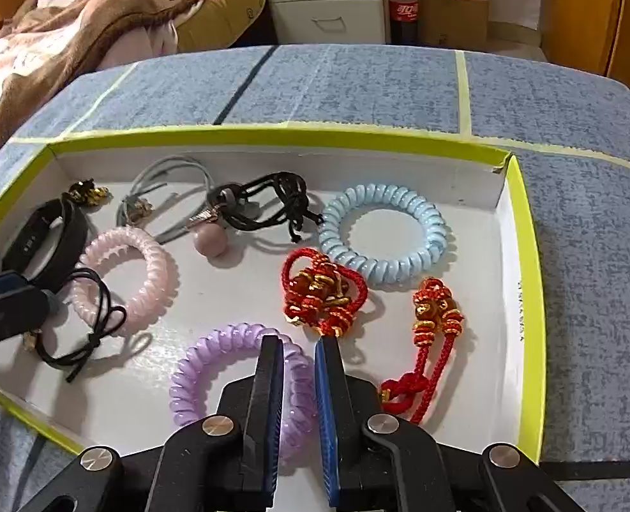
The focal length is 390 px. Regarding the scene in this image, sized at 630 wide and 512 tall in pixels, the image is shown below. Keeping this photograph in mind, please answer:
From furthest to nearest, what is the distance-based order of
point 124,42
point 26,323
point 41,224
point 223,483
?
point 124,42 > point 41,224 > point 26,323 > point 223,483

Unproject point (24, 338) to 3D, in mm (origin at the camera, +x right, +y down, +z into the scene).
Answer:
(-142, 41, 151)

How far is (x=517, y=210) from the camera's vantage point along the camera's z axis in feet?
0.441

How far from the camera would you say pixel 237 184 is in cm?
18.1

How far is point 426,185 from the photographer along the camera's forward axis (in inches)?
6.69

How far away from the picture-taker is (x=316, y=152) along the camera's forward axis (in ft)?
0.573

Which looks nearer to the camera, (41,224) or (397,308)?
(397,308)

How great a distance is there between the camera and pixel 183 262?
0.172 metres

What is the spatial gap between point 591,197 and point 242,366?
186 mm

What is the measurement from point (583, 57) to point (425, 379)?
111.8 cm

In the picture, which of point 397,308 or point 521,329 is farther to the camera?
point 397,308

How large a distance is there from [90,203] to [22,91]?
61.4 centimetres

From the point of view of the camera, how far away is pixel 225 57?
1.011 ft

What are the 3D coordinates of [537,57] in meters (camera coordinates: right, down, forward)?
(0.907, -0.790, 1.248)

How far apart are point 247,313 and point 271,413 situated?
71 millimetres

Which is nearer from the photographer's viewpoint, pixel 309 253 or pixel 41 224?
pixel 309 253

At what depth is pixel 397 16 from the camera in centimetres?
117.8

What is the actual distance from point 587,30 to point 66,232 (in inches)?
45.81

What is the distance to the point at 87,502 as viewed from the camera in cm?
5.1

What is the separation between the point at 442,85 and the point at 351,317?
0.180m

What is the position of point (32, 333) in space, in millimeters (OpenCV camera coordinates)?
(-135, 38, 150)

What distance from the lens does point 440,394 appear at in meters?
0.123

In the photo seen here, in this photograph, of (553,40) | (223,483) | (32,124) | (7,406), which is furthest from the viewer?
(553,40)
